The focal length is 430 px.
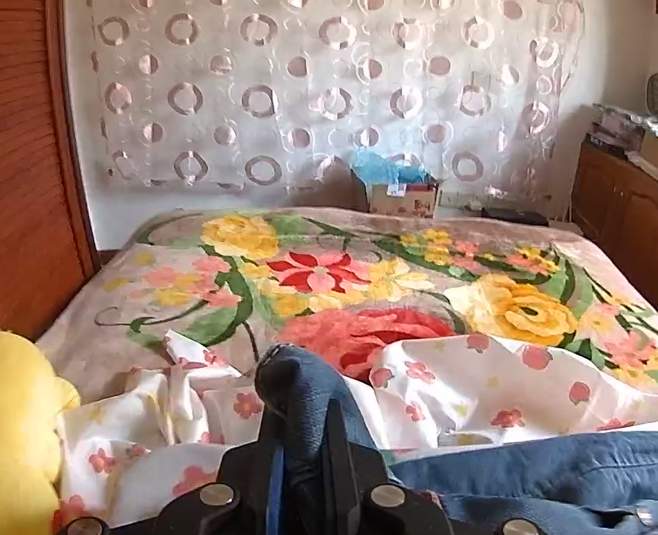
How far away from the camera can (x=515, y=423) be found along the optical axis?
56.5 centimetres

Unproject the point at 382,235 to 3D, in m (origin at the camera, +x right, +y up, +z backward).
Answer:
(0.152, 0.091, -1.206)

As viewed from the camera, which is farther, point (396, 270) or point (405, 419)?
point (396, 270)

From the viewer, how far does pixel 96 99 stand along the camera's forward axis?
1.651 m

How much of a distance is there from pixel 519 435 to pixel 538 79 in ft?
5.729

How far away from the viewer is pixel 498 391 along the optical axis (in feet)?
1.936

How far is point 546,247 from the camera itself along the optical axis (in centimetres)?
123.7

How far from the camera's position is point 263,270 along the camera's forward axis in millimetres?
1009

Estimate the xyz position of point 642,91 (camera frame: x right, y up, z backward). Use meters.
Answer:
(1.697, 0.994, -1.724)

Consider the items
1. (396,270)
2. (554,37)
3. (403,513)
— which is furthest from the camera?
(554,37)

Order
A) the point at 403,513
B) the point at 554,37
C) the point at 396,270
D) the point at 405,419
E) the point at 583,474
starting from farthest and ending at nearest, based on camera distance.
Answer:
the point at 554,37, the point at 396,270, the point at 405,419, the point at 583,474, the point at 403,513

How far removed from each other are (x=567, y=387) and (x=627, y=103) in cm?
203.0

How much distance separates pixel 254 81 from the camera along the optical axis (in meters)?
1.698

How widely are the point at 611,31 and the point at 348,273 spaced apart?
1.939 metres

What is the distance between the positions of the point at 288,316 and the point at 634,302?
38.08 inches

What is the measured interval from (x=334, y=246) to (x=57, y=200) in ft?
2.327

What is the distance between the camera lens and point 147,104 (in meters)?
1.700

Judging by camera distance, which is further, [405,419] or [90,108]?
[90,108]

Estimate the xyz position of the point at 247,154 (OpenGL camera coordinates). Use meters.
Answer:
(-0.353, 0.508, -1.846)

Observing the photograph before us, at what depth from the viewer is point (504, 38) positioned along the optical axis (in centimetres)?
161.4

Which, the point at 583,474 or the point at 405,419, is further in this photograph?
the point at 405,419

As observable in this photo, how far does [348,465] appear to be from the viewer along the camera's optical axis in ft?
0.280

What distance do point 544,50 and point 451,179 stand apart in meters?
0.801
